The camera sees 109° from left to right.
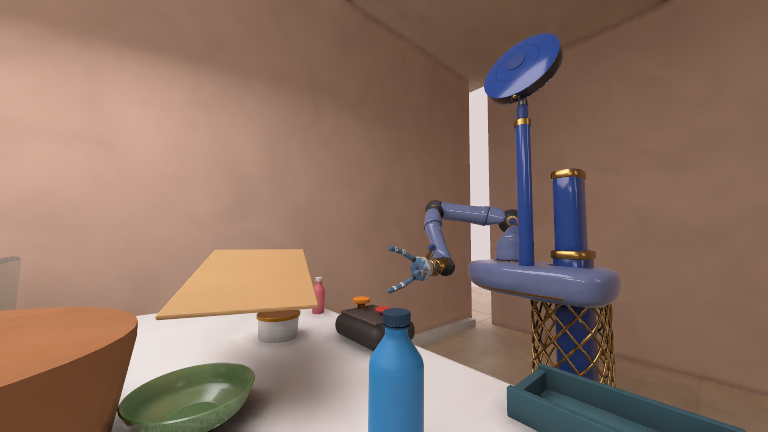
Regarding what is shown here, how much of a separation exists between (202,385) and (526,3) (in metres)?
3.210

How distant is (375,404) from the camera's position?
310 millimetres

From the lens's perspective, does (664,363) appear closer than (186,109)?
No

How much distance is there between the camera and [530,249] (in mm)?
999

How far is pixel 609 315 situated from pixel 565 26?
2830 mm

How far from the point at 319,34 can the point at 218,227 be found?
5.403ft

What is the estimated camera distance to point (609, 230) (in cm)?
252.6

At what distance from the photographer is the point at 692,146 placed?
2.168 m

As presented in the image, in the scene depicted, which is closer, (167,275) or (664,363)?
(167,275)

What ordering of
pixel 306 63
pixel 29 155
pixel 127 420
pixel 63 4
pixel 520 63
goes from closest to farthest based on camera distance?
1. pixel 127 420
2. pixel 520 63
3. pixel 29 155
4. pixel 63 4
5. pixel 306 63

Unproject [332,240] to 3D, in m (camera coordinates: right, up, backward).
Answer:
(-0.399, -0.190, -2.155)

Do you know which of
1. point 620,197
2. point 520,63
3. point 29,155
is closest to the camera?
point 520,63

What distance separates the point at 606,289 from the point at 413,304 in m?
1.987

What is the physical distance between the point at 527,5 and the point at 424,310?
114.32 inches

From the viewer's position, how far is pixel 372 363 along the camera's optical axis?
0.322 m

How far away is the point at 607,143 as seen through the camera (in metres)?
2.575

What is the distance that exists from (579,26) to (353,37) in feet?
6.979

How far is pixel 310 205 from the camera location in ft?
6.728

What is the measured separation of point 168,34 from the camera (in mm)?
1551

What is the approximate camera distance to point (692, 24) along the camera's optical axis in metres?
2.207

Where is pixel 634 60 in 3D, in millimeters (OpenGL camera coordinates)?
(2218, 1377, -2463)

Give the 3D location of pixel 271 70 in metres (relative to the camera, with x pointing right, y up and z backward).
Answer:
(-0.775, 1.002, -1.915)

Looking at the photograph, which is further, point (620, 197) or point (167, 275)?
point (620, 197)
